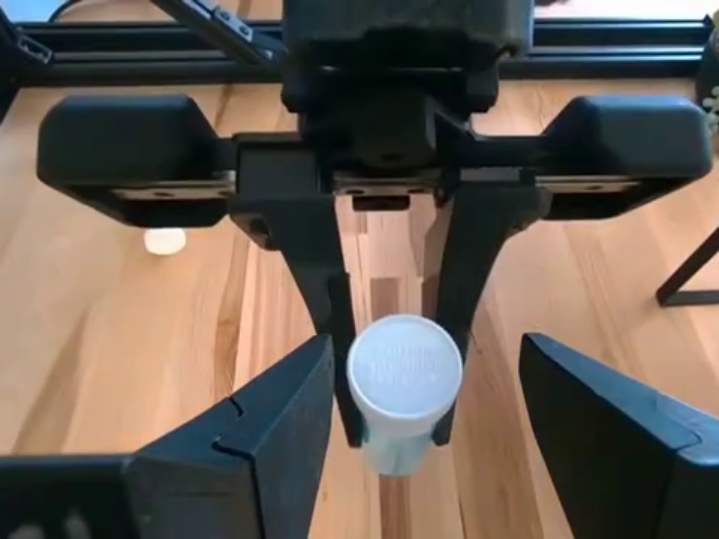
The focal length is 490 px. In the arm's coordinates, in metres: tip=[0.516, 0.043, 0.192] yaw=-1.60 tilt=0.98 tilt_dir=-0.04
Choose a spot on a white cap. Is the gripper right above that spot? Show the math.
White cap: at (403, 369)
Going straight down, the gripper lands at: (435, 353)
Error right in the picture ~ -0.007 m
Error up in the picture ~ -0.003 m
Picture right, in the arm's axes = (cos(yaw), sin(yaw)) = (cos(-1.60), sin(-1.60)) = (-0.029, -1.000)
Picture up, in the arm's axes = (-sin(yaw), cos(yaw)) = (1.000, -0.029)
Move = error right * picture right + error up * picture up = -0.007 * (-0.029, -1.000) + (-0.003) * (1.000, -0.029) = (-0.003, 0.007) m
New position = tip + move = (0.516, 0.043) + (-0.003, 0.007) = (0.513, 0.050) m
Length of the move = sqrt((-0.003)**2 + 0.007**2) = 0.008 m
Lined up (within 0.02 m)? 0.008 < 0.02, so yes
